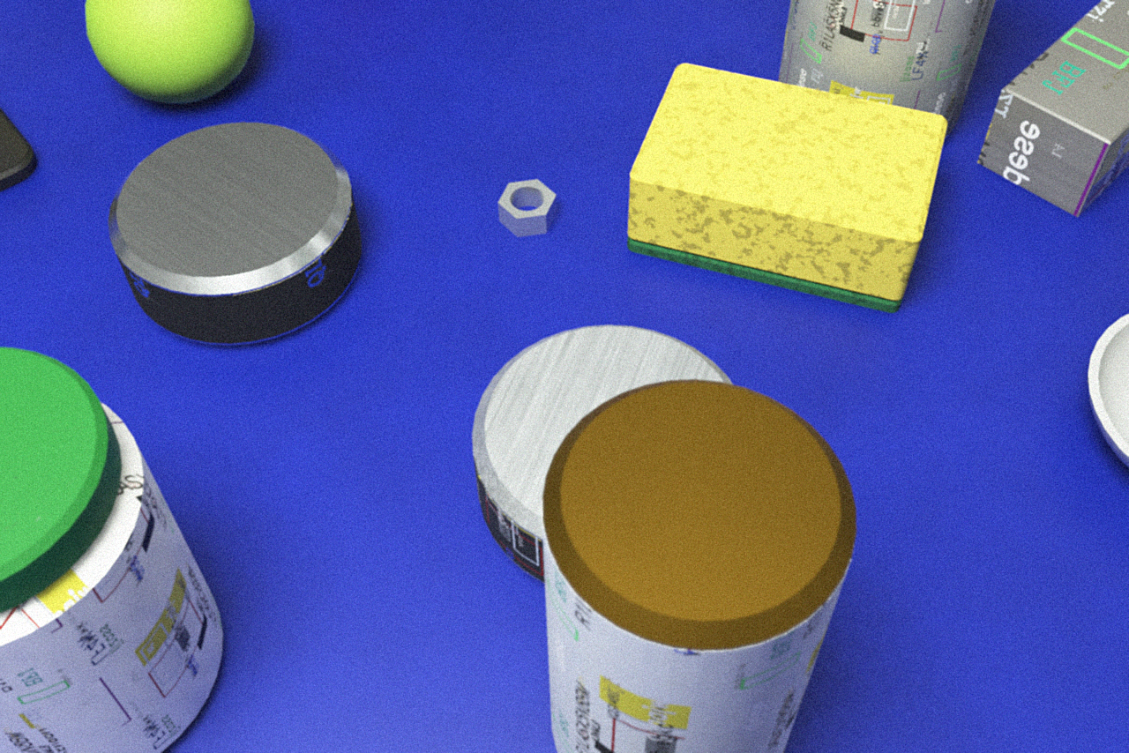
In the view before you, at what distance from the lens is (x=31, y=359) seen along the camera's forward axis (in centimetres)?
29.8

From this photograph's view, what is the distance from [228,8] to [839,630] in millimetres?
328

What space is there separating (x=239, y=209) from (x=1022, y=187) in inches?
11.66

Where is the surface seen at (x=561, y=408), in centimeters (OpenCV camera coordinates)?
(-0.1, 1.0, 38.0)

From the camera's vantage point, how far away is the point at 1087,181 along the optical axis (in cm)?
46.2

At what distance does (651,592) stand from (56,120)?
0.383m

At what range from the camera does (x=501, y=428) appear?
376 millimetres

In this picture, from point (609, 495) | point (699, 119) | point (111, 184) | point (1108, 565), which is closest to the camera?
point (609, 495)

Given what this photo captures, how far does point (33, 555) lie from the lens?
10.50 inches

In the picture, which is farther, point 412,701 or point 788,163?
point 788,163

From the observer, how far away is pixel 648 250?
46.2 centimetres

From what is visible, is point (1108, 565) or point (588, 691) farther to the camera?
point (1108, 565)

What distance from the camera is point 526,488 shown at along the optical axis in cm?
36.3

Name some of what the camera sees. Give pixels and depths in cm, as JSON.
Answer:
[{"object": "nut", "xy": [527, 197], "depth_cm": 47.9}]

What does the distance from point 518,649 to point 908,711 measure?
0.374 feet

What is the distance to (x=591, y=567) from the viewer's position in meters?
0.249

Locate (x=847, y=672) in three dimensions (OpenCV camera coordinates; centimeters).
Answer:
(8.3, 8.7, 36.4)

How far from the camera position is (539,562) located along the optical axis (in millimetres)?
369
